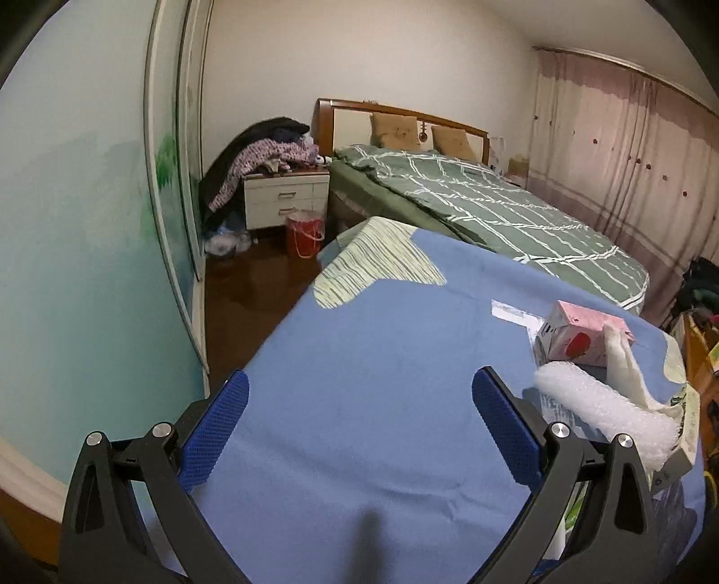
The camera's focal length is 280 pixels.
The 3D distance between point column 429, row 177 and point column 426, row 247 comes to 157 cm.
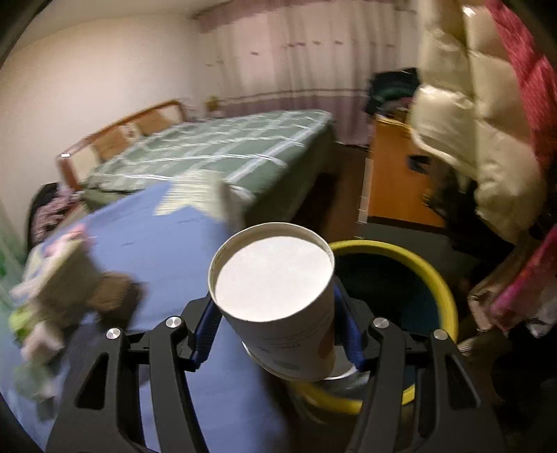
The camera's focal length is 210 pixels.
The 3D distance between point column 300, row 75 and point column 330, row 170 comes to 139 cm.
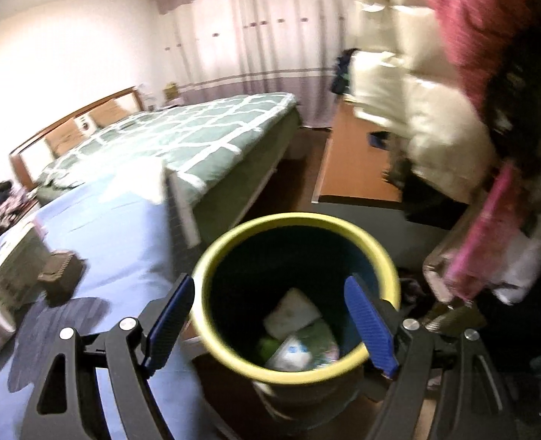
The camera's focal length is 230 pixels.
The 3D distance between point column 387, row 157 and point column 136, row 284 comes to 79 cm.
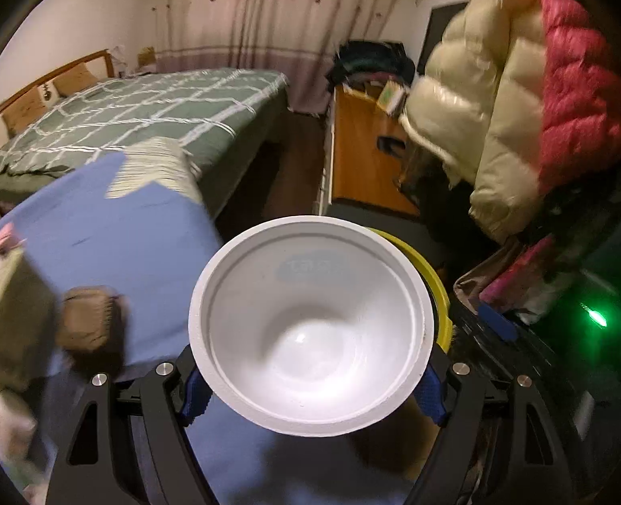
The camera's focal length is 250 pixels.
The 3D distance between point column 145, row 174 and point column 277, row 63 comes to 264 cm.
